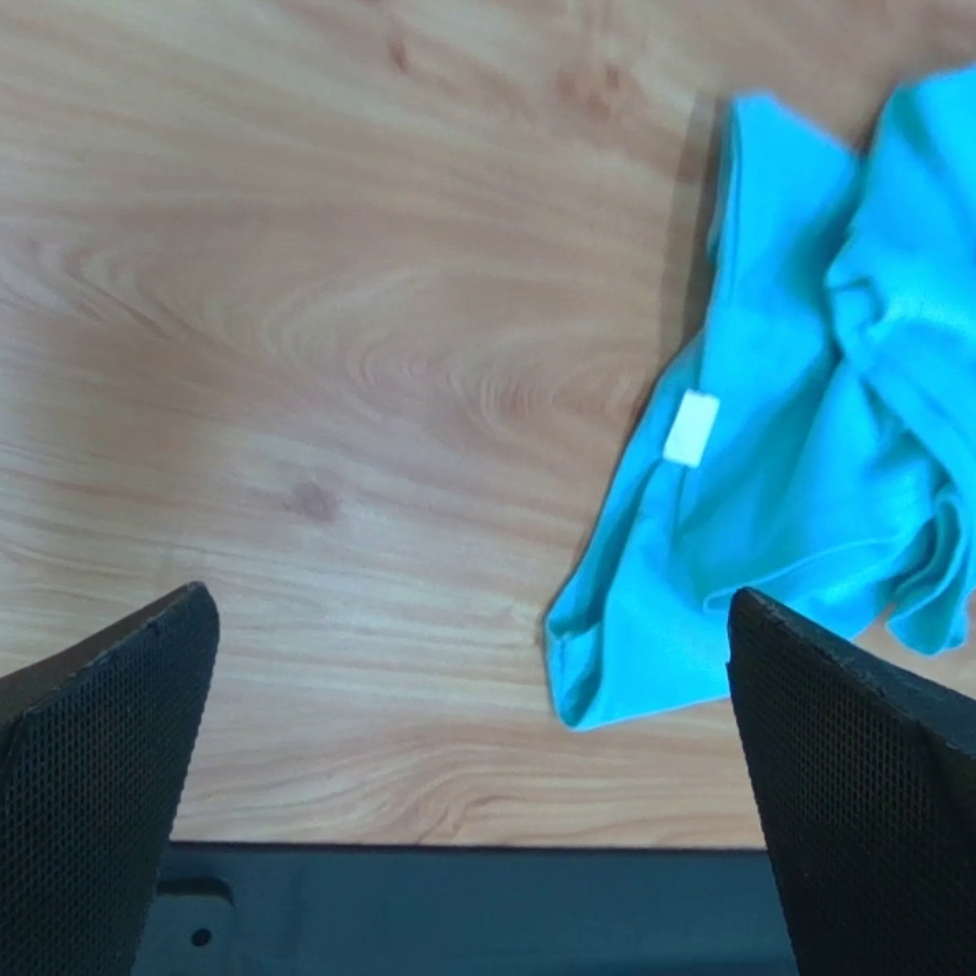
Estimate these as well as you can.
**Would you be wrong to say the mint cloth @ (897, 350) is in neither the centre nor the left of the picture?**
no

**If this photo were flipped top-to-bottom, on which side would the mint cloth @ (897, 350) appear, left or right?**
right

**Would taping a card over the right half of the image leave the small white fabric tag @ (690, 429) mostly uncovered?**
no

